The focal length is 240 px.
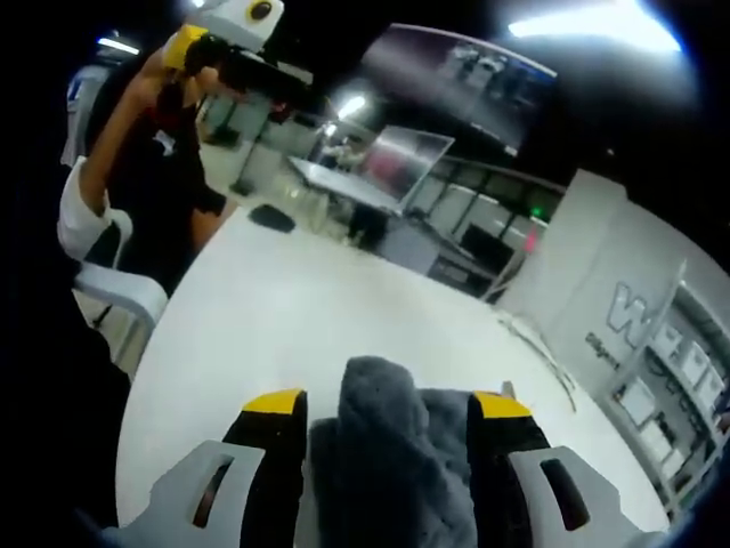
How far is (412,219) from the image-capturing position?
2743 mm

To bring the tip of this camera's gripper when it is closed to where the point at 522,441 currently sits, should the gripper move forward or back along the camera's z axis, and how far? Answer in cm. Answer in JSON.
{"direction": "back", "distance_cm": 6.8}

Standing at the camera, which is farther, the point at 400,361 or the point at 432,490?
the point at 400,361

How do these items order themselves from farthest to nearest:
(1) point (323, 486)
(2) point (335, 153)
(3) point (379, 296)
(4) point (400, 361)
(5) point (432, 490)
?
(2) point (335, 153) > (3) point (379, 296) > (4) point (400, 361) > (1) point (323, 486) > (5) point (432, 490)

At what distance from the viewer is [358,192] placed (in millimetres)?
572

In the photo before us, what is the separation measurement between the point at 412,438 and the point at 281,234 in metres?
0.429

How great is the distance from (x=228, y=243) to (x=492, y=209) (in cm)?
431.7

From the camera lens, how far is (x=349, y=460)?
103mm

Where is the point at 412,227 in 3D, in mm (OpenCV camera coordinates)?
(334, -592, 2458)

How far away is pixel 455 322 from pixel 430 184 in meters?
5.345

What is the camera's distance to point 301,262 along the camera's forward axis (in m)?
0.392

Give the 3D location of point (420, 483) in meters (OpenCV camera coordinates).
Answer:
(0.019, 0.095, 0.087)

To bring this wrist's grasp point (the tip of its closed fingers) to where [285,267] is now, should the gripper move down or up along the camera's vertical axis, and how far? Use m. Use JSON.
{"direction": "up", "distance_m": 0.081}

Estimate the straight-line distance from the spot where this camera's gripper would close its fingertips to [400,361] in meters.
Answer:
0.175

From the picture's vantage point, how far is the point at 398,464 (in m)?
0.094

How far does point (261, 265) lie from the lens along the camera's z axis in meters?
0.313

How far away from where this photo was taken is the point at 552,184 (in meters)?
2.850

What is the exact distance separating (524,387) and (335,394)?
16.43 inches

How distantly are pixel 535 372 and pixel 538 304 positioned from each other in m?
2.139

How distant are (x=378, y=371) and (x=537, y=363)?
706mm

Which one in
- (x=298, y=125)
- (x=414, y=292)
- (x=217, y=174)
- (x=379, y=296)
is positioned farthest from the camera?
(x=298, y=125)

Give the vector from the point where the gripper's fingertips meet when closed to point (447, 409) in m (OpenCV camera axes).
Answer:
(0.037, 0.033, 0.025)

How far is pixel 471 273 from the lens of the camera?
2.547 meters

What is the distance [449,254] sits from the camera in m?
2.239

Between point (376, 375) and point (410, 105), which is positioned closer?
point (376, 375)

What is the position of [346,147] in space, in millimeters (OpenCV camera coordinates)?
(-613, -2477, 3867)

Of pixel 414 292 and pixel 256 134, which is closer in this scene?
pixel 414 292
